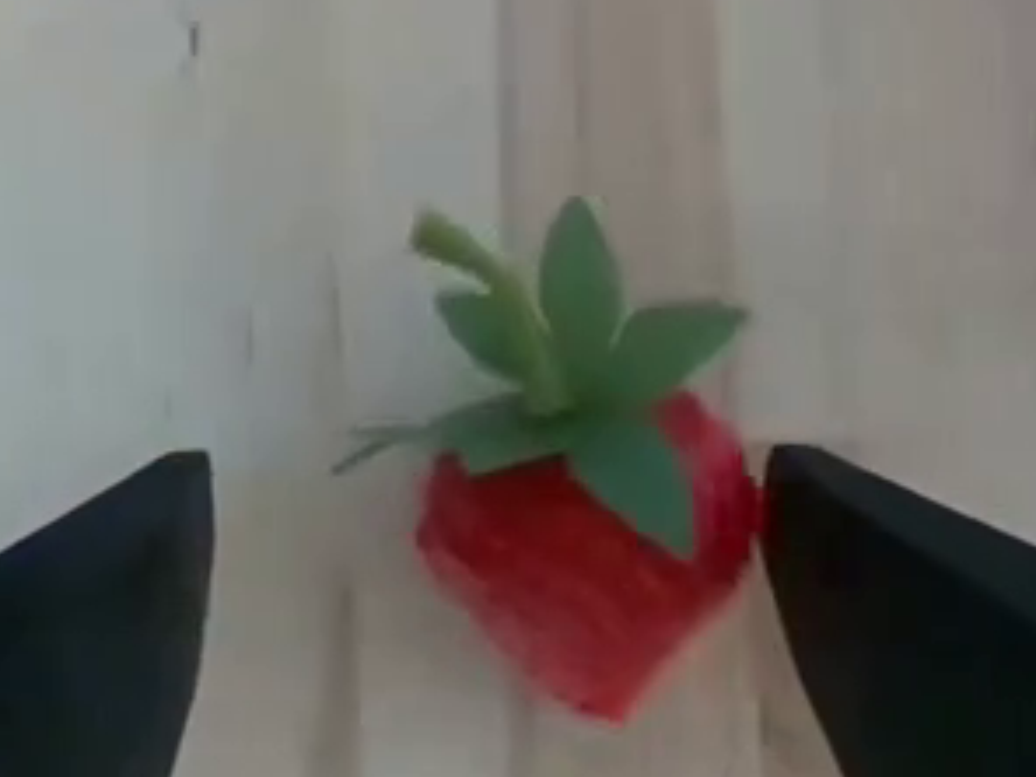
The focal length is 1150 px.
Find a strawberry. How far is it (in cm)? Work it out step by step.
Pixel: (589, 498)
Opposite edges: (447, 589), (643, 308)
Size in the image = √((643 - 447)² + (589 - 308)²) = 343 px
Physical size ≈ 3.2 cm
Depth = focal length × physical size / size in the image = 1150 × 3.2 / 343 = 10.7 cm
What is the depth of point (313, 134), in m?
0.132
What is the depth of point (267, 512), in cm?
12.8
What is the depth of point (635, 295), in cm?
12.8
